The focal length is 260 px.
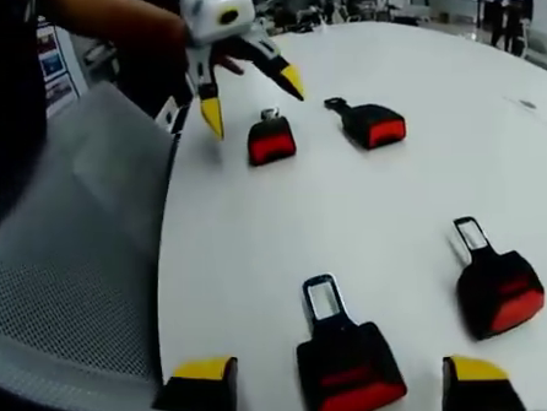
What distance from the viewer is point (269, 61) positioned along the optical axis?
0.281 meters

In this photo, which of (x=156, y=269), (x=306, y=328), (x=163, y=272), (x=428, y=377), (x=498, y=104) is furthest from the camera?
(x=498, y=104)

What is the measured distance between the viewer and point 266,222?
22.0 cm

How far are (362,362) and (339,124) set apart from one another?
0.280 metres

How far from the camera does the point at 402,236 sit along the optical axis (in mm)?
170

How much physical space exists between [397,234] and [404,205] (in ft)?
0.104

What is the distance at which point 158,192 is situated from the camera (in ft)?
1.133

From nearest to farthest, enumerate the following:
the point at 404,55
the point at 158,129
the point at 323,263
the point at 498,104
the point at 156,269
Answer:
the point at 323,263
the point at 156,269
the point at 498,104
the point at 158,129
the point at 404,55

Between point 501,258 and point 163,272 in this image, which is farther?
point 163,272

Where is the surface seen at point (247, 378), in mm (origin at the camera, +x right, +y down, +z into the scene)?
(-21, 103, 132)

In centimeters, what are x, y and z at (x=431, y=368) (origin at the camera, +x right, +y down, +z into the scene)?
(8.4, 8.9, 10.1)

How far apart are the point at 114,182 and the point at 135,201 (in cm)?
3.8

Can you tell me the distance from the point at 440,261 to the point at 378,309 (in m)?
0.057

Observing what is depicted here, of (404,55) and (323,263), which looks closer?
(323,263)

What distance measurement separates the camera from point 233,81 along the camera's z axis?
65.7cm

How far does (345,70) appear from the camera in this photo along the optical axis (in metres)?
0.494

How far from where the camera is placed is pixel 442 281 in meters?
0.135

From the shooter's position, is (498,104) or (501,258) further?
(498,104)

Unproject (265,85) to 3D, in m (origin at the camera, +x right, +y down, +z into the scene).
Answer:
(-0.029, -0.266, 0.531)

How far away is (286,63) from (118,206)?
0.251m

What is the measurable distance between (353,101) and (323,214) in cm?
23.7

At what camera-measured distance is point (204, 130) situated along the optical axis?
1.406ft

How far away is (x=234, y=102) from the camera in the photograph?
495mm
